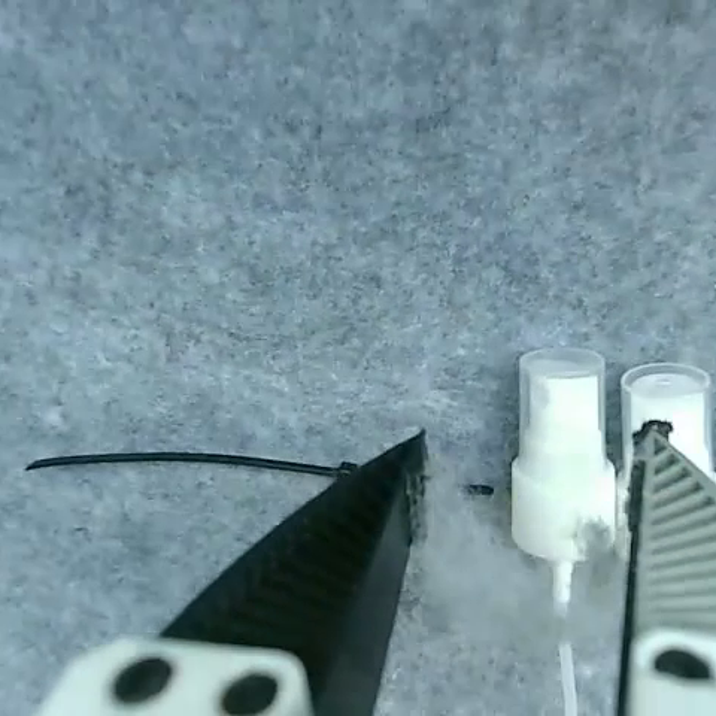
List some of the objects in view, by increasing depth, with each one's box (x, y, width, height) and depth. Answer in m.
1. white spray bottle nozzle: [621, 362, 92, 114]; 0.136 m
2. white spray bottle nozzle: [512, 348, 103, 214]; 0.138 m
3. black cable tie: [25, 452, 470, 45]; 0.159 m

